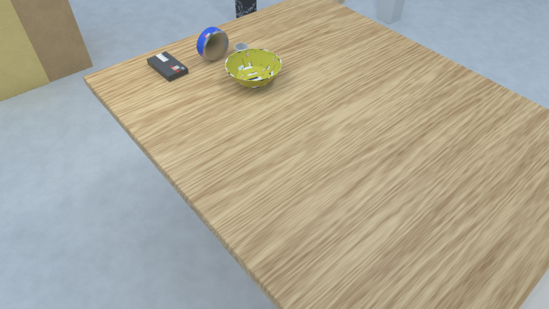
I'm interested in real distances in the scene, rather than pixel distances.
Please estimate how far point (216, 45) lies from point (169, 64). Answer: 13 cm
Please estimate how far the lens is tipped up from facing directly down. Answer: 43 degrees
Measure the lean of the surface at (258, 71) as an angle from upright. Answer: 90 degrees
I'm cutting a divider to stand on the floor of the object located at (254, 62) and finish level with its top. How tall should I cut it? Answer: 4 cm
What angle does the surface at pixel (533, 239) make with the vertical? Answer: 90 degrees
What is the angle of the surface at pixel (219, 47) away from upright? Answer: 0 degrees
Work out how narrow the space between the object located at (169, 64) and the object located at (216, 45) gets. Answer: 5 cm
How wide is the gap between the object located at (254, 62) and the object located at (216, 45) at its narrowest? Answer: 5 cm
